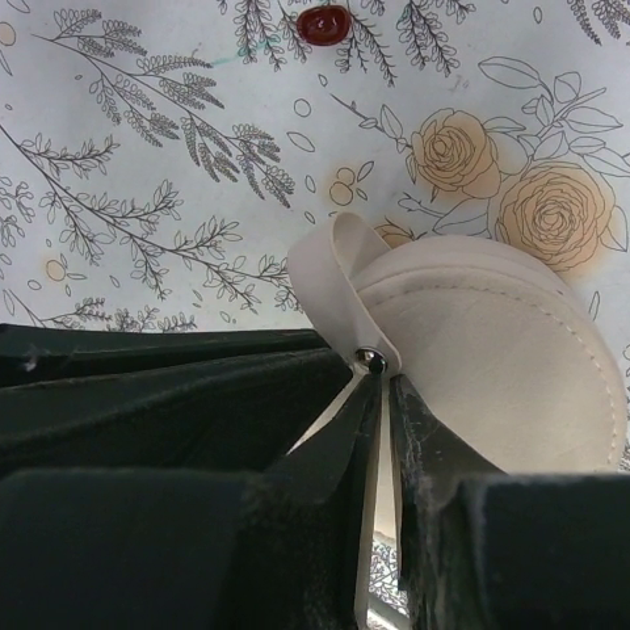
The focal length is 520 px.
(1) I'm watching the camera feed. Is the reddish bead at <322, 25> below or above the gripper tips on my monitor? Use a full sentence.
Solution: In the image, the reddish bead at <322, 25> is above the gripper tips.
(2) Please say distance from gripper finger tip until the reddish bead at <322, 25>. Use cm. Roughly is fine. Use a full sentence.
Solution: Measured at the fingertips, my distance to the reddish bead at <322, 25> is 12 cm.
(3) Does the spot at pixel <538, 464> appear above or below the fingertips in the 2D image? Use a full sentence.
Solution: In the 2D image, the spot at pixel <538, 464> is below the fingertips.
